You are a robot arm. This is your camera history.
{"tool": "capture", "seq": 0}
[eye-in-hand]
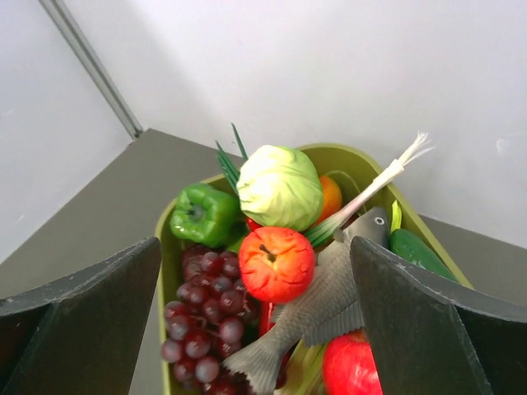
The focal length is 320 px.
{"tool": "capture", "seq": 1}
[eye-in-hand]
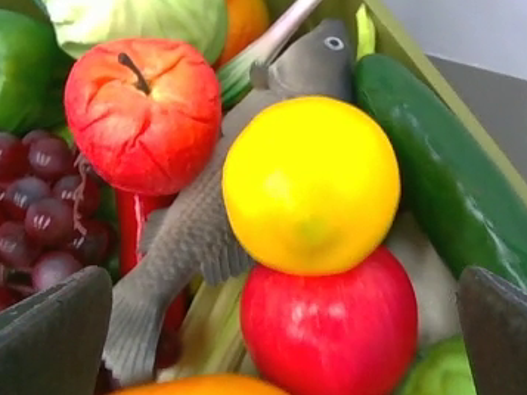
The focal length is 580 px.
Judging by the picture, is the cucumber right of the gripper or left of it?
right
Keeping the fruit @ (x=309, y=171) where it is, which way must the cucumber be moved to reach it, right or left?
left
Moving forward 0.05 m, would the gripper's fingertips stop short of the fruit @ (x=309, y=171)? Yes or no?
Yes.
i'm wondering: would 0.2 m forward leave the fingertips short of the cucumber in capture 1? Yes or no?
No.
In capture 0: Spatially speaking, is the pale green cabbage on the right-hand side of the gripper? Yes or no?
Yes.
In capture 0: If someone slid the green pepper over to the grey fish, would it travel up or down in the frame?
down
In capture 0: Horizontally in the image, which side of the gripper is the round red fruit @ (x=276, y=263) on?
right
